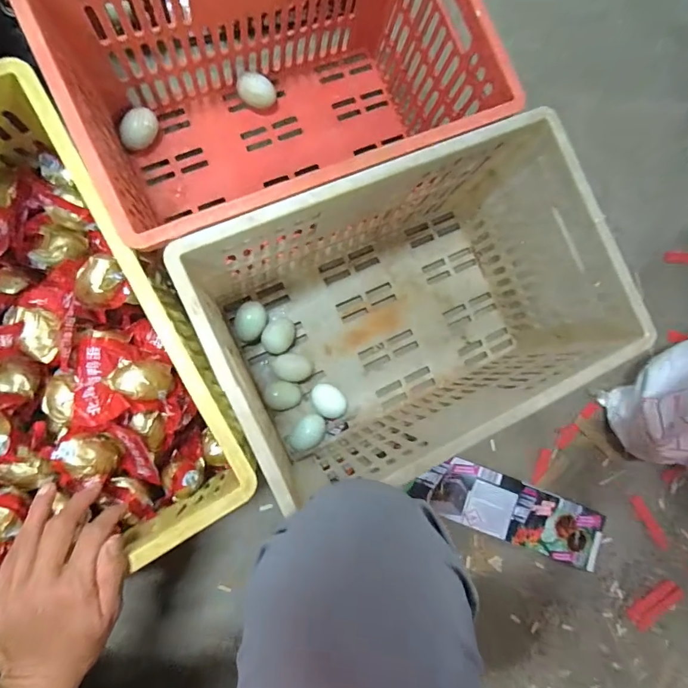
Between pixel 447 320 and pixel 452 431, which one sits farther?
pixel 447 320

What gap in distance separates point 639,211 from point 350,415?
2.349 feet

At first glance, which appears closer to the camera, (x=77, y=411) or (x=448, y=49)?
(x=77, y=411)

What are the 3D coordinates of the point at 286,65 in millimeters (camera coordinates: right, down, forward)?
(-93, -448, 640)

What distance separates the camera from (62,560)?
0.329 meters

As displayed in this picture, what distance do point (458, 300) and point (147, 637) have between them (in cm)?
68.9

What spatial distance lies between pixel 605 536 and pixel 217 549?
0.643 m

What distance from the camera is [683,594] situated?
69.1cm

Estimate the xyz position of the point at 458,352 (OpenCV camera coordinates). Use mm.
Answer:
(191, 13, 666)

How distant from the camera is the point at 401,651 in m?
0.274

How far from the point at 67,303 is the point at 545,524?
2.492ft

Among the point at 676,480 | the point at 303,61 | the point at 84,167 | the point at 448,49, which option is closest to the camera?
the point at 84,167

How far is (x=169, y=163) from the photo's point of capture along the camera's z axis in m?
0.601

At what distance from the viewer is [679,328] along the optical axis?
69.4cm

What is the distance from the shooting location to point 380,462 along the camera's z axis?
436 mm

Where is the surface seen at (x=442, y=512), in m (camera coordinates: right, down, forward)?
(0.160, 0.275, 0.649)

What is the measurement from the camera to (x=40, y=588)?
0.315 metres

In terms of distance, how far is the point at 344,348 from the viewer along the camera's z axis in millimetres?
628

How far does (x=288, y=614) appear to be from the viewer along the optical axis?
299 millimetres

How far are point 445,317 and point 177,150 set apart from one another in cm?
49.5

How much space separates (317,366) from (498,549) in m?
0.427

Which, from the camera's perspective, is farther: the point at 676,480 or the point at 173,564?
the point at 676,480

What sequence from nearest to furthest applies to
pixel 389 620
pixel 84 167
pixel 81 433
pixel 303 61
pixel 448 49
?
pixel 389 620
pixel 84 167
pixel 81 433
pixel 448 49
pixel 303 61
